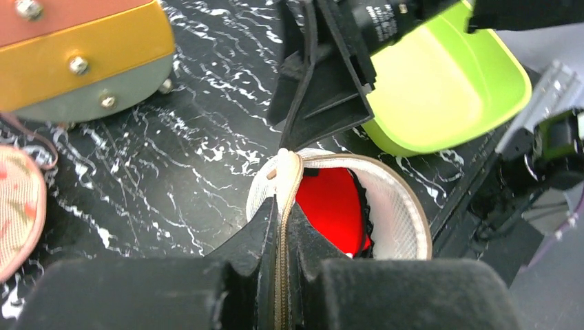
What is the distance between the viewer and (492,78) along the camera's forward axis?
0.506 meters

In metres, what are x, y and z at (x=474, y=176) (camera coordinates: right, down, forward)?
(0.308, 0.014, 0.484)

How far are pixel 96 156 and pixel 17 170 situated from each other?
94 millimetres

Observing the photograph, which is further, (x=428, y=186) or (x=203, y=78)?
(x=203, y=78)

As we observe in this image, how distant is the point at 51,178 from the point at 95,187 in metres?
0.065

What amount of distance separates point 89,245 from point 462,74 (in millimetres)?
669

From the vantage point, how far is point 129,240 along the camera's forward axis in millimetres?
405

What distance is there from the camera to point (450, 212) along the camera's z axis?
1.502 feet

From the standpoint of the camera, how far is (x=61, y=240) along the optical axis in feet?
1.304

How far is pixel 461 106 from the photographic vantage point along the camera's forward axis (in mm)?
526

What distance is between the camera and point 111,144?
451 millimetres

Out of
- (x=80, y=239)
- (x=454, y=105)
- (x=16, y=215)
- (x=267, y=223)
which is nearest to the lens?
(x=267, y=223)

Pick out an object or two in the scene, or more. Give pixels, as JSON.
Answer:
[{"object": "bra", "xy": [332, 205]}]

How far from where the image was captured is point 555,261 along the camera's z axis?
1.455ft

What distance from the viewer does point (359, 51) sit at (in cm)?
22.3

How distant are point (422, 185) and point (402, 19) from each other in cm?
30.3

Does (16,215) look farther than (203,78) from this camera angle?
No

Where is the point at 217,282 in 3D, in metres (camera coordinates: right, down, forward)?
(-0.009, 0.015, 0.039)
